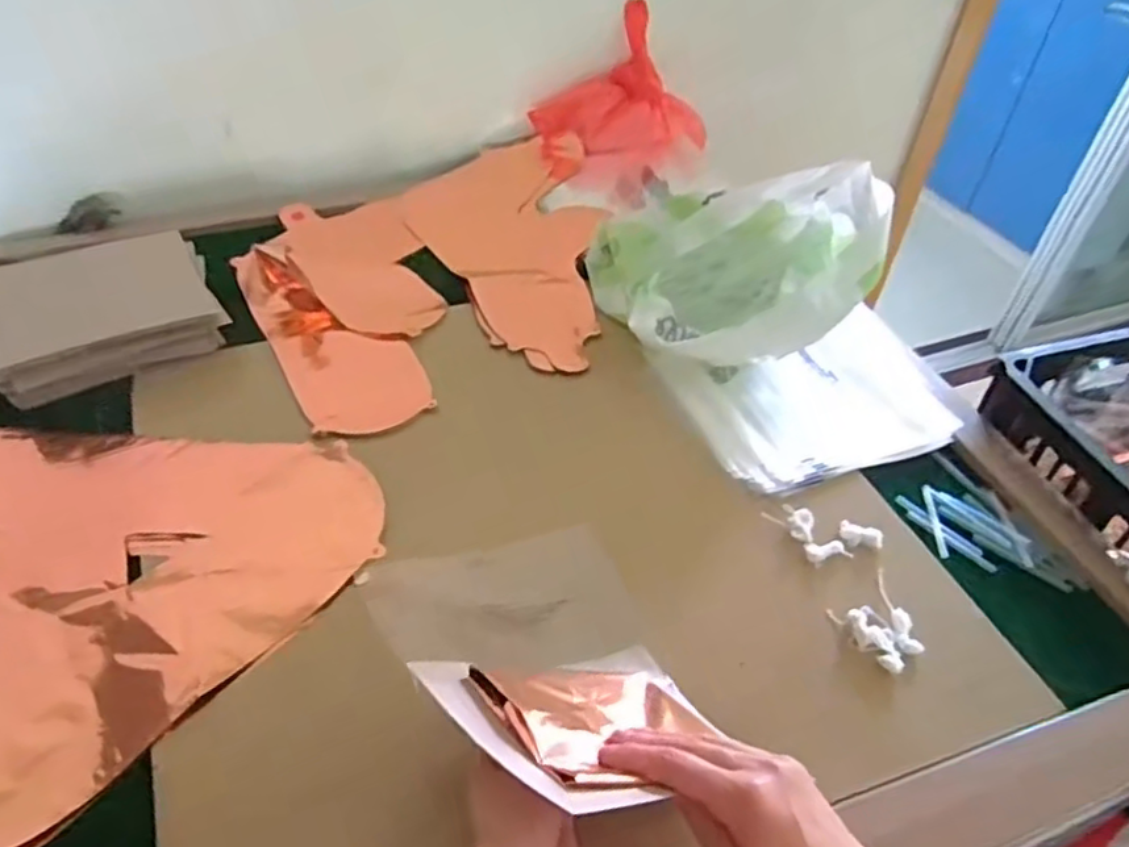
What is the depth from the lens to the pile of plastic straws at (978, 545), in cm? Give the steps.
Edges: (897, 496), (1079, 587)
True size parallel to the image plane ≈ 16.7 cm
Size in the image = sqrt((1079 - 897)^2 + (587 - 496)^2) = 203 px
Focal length ≈ 790 px
Distance = focal length * true size / size in the image = 790 * 16.7 / 203 = 65.0 cm
